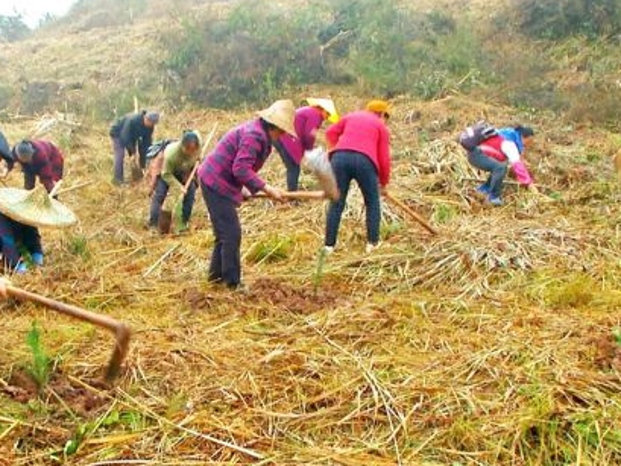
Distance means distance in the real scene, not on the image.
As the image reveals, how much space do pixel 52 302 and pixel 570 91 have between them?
9.23m

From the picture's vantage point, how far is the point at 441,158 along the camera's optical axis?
7737 mm

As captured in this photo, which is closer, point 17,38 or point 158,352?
point 158,352

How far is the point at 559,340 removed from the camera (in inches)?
149

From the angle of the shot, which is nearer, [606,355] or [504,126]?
[606,355]

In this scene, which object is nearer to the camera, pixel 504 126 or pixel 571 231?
pixel 571 231

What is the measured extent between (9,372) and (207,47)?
10.6 meters

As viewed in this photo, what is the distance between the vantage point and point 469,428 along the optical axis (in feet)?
9.59

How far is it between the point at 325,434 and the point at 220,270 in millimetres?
2207

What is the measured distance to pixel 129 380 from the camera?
321 cm

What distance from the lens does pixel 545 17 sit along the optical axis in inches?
474

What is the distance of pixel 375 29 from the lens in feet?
41.4

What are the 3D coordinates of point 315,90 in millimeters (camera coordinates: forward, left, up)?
(11835, -73, 2563)

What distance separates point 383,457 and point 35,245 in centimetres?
358

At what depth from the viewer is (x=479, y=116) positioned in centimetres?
962

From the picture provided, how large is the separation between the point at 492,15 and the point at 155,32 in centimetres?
806

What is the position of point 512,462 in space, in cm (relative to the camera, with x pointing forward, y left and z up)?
(275, -83, -94)

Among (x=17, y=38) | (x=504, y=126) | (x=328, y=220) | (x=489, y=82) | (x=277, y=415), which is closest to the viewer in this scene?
(x=277, y=415)

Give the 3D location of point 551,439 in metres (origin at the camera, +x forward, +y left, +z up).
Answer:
(2.89, -1.04, -0.89)

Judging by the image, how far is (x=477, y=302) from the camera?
4.52 meters

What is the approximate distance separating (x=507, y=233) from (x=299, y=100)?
658cm

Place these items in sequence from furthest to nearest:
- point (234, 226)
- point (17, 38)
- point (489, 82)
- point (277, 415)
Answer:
point (17, 38), point (489, 82), point (234, 226), point (277, 415)

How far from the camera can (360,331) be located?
399cm
